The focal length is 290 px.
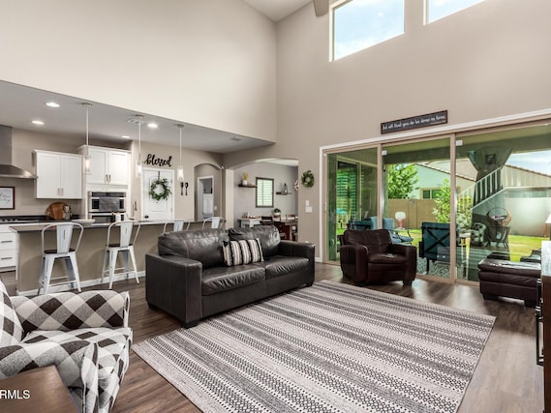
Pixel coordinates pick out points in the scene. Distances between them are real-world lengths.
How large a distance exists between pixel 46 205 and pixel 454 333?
24.6ft

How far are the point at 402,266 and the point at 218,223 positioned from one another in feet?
10.9

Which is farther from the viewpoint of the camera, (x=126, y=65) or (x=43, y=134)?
(x=43, y=134)

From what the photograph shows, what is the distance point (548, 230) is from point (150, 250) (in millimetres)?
5873

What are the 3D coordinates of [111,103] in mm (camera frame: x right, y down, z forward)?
(-2437, -1540, 4337)

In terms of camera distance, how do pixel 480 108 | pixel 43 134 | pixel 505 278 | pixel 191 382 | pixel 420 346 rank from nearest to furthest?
pixel 191 382 → pixel 420 346 → pixel 505 278 → pixel 480 108 → pixel 43 134

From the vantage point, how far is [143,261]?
497 centimetres

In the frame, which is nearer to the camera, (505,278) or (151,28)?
(505,278)

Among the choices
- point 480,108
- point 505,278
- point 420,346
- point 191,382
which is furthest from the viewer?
point 480,108

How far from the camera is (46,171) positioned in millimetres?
5853

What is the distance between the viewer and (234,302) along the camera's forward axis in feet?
10.4

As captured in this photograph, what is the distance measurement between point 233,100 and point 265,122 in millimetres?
951

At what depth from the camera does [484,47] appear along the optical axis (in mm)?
4223

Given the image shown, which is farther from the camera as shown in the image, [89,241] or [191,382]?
[89,241]

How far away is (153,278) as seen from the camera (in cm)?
323

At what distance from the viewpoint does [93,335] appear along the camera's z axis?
1.60 meters

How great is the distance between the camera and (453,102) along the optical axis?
450 cm

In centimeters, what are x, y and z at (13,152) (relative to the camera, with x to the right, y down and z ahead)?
(-517, -107, 571)

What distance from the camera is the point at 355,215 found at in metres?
5.77

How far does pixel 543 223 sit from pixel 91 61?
21.5 feet

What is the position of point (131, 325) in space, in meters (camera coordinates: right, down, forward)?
(-1.42, 1.17, 2.87)

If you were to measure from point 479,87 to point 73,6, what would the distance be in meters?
5.75

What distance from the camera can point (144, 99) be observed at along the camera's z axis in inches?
185
